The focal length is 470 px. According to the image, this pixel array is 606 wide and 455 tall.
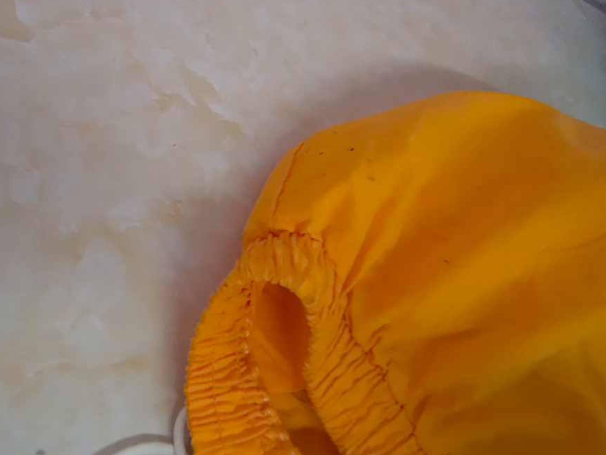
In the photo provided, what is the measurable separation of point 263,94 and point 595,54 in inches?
16.93

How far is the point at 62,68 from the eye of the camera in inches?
8.25

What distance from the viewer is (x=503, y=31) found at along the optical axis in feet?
1.551

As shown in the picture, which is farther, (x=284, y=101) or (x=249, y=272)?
(x=284, y=101)

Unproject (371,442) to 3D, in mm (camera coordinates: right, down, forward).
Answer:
(29, 97, 243)

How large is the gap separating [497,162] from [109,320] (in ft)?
0.720

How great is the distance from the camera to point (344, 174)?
0.242m

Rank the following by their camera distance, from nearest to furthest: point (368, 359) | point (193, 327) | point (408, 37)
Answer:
point (193, 327) < point (368, 359) < point (408, 37)

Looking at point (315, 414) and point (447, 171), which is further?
point (447, 171)

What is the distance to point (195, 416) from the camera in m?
0.204

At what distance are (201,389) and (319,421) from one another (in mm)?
71

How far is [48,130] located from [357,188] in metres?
0.153

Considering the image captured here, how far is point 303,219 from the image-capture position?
228mm

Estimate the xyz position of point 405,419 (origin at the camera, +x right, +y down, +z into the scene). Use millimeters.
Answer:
(47, 88, 253)

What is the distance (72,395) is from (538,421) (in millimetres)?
222

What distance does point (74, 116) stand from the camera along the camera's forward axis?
8.22 inches

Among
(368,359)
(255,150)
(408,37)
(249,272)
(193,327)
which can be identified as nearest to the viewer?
(249,272)

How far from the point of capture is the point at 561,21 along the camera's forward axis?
1.780ft

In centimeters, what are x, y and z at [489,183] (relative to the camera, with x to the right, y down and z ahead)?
(9.3, -2.2, 28.3)

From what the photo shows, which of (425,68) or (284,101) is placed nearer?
(284,101)

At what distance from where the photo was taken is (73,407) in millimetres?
187

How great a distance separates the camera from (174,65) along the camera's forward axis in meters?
0.251

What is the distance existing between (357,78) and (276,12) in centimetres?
7.2
